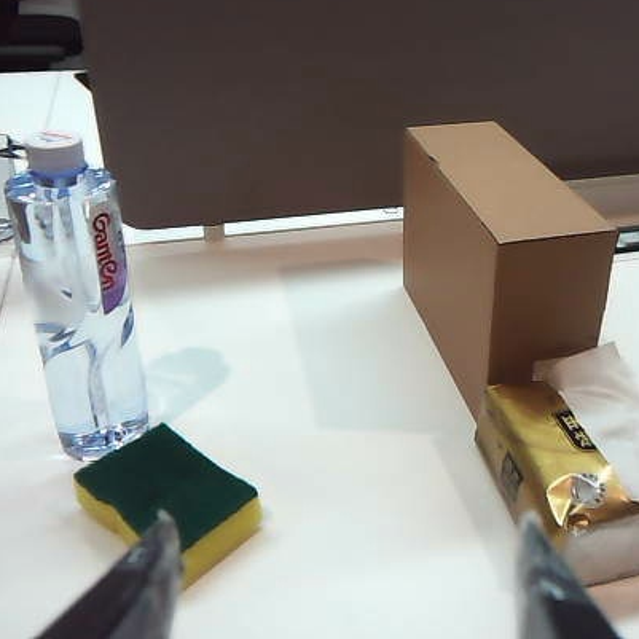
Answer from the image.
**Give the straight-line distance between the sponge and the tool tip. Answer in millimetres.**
428 millimeters

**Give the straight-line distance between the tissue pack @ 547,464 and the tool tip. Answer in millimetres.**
392 millimeters

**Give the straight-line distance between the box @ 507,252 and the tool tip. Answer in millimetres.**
400 millimeters

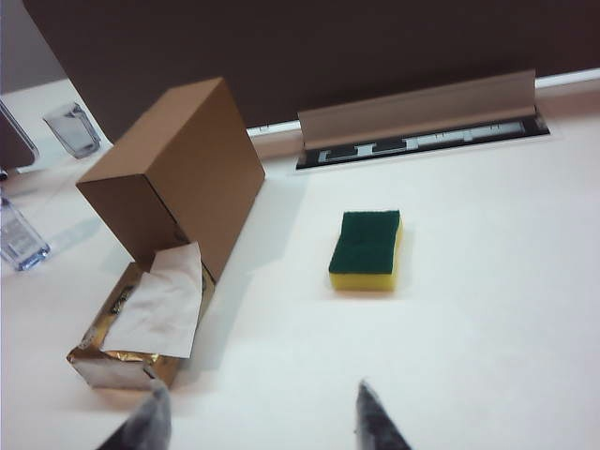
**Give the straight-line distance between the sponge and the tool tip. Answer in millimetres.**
375 millimeters

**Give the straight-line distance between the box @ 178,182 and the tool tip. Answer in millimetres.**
412 millimeters

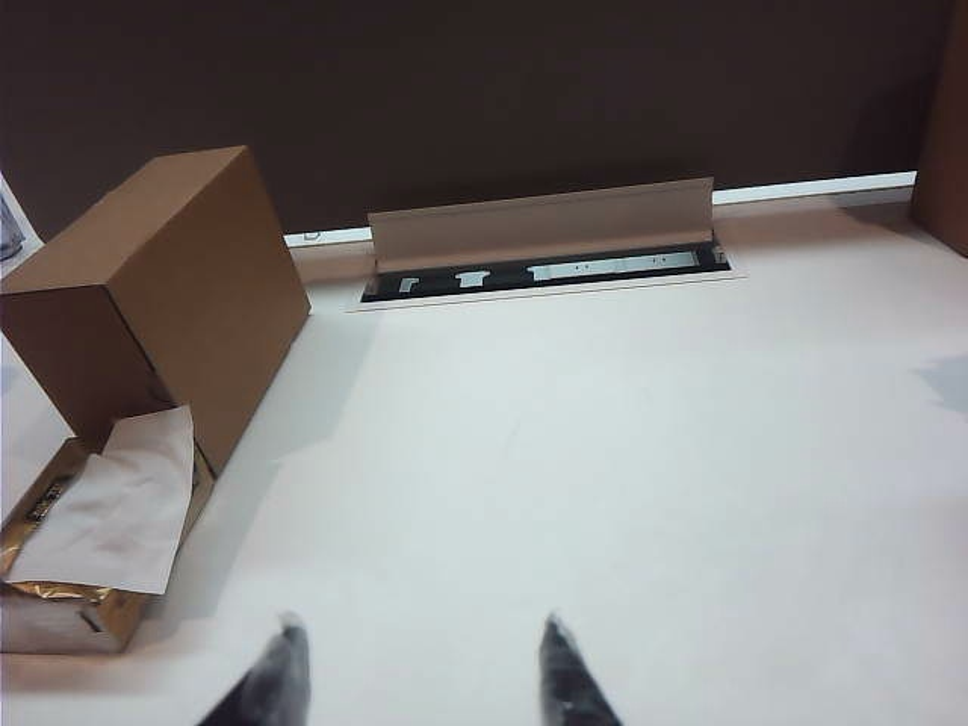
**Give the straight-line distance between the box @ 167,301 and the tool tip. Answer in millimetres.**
443 millimeters

